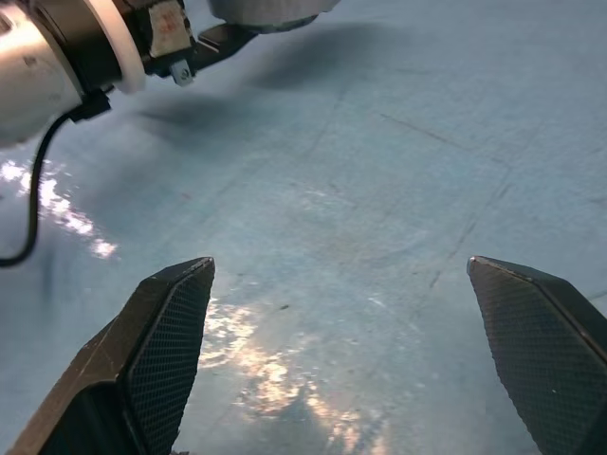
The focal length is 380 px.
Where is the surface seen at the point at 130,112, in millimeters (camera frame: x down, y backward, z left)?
(-97, -309, 139)

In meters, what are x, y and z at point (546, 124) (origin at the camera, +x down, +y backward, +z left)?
(-0.050, -0.178, -0.119)

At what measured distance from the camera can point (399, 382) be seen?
121 mm

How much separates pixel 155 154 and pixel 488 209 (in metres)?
0.21

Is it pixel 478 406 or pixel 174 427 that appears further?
pixel 478 406

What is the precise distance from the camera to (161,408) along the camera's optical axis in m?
0.07

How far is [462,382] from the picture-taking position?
0.12 meters

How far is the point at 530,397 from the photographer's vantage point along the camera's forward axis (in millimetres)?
76

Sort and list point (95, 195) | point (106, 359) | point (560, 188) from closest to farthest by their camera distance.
point (106, 359) < point (560, 188) < point (95, 195)

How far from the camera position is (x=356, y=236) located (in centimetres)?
16.5

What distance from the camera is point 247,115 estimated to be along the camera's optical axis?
25.9 cm

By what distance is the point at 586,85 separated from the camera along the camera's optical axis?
0.620 feet

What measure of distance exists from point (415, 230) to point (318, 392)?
76 millimetres

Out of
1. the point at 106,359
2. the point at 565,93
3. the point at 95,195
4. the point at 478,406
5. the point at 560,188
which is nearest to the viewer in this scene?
the point at 106,359

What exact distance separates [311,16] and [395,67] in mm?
66

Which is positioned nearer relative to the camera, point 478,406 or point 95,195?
point 478,406

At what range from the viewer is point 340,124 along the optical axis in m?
0.23

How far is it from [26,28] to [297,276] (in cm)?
17.2

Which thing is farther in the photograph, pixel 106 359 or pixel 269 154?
pixel 269 154

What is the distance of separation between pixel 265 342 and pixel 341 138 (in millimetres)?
126

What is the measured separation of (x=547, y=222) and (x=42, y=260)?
0.829 ft

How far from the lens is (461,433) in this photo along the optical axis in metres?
0.11

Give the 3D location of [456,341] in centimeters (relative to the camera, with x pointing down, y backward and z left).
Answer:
(3.7, -12.4, -5.2)
